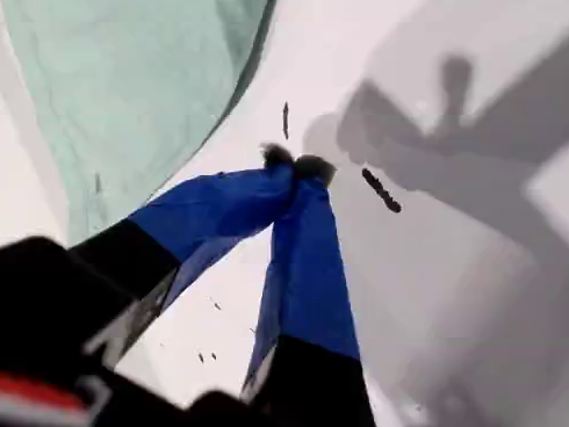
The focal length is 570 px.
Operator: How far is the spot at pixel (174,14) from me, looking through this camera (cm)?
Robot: I'd estimate 22.7 cm.
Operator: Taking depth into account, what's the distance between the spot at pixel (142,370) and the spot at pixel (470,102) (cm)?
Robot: Just about 22.9 cm.
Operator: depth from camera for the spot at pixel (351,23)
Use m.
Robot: The depth is 0.177 m.
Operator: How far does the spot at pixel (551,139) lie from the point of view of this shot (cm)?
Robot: 14.4 cm or so.
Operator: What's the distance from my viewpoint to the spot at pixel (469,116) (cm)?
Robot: Estimated at 15.7 cm.
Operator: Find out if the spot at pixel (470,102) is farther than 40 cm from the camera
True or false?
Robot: False.
